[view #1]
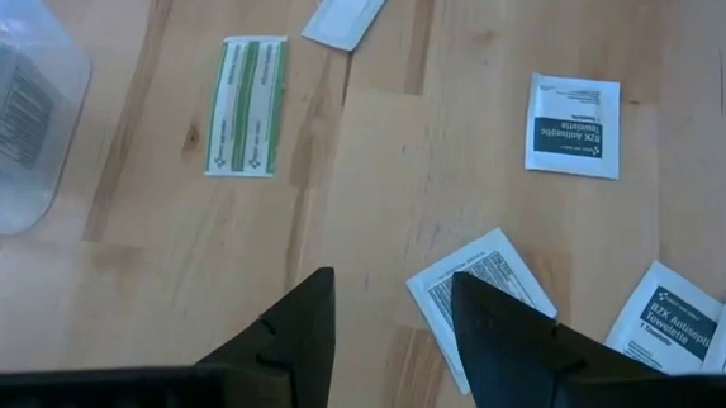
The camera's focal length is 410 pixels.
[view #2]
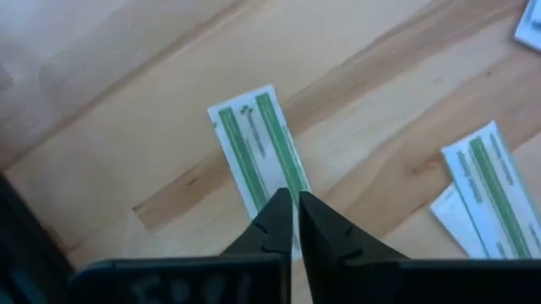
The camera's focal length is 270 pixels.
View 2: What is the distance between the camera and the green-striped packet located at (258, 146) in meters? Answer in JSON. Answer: {"estimate_m": 0.140}
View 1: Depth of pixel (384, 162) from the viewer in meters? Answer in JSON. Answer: {"estimate_m": 0.227}
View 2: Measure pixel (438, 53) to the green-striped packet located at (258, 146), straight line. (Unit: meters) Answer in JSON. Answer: {"estimate_m": 0.102}
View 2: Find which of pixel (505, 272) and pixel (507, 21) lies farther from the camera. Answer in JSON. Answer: {"estimate": "pixel (507, 21)"}
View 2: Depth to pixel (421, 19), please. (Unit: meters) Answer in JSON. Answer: {"estimate_m": 0.136}
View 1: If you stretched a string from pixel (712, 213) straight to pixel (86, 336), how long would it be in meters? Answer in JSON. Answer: {"estimate_m": 0.331}
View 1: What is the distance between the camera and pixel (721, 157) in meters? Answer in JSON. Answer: {"estimate_m": 0.219}
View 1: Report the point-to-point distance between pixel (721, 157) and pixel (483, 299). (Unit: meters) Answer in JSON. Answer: {"estimate_m": 0.218}
